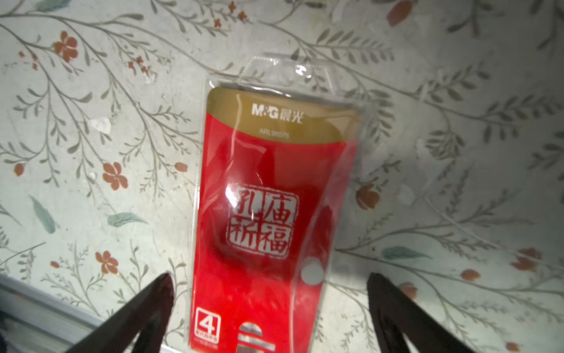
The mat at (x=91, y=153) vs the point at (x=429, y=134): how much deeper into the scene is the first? 1.3 inches
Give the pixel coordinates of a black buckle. Black buckle not visible
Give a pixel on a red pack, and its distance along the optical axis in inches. (x=275, y=214), 4.0 inches
